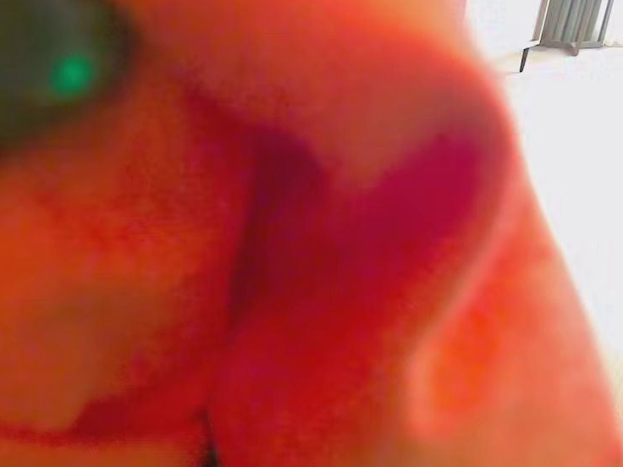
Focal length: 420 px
| distance from camera to point column 598, row 246 | 1.04 m |
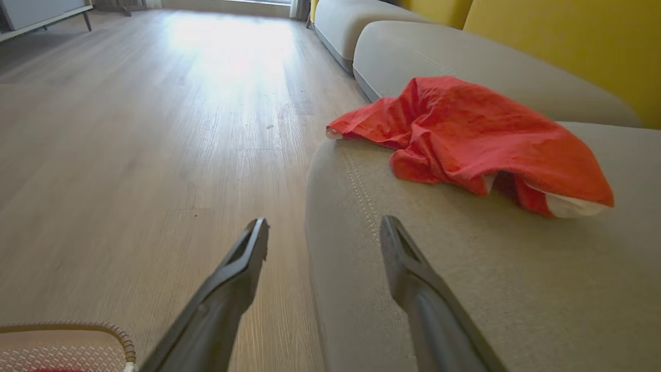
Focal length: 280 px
| distance from camera to point column 367, row 270 | 0.28 m |
